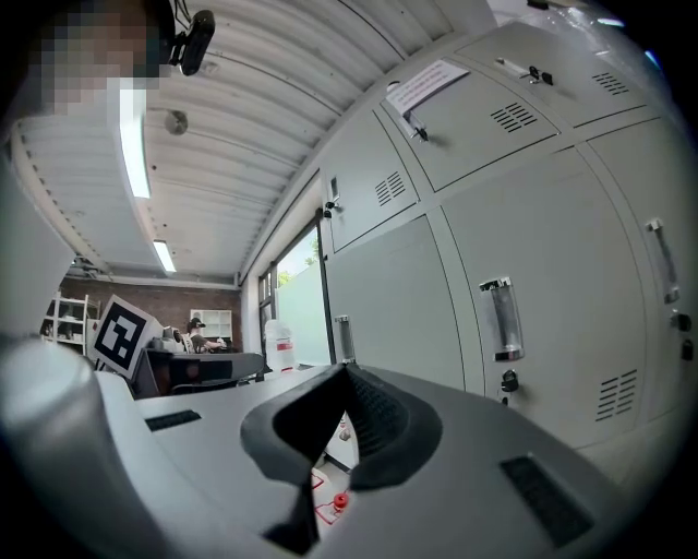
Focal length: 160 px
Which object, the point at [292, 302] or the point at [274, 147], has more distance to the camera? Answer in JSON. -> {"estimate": "point at [292, 302]"}
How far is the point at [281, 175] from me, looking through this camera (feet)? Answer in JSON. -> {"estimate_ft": 5.4}
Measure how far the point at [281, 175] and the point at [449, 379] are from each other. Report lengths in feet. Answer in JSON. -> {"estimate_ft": 7.2}
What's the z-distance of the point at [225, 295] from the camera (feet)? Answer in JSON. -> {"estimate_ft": 11.8}
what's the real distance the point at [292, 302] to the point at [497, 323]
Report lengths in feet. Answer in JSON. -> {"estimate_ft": 7.8}
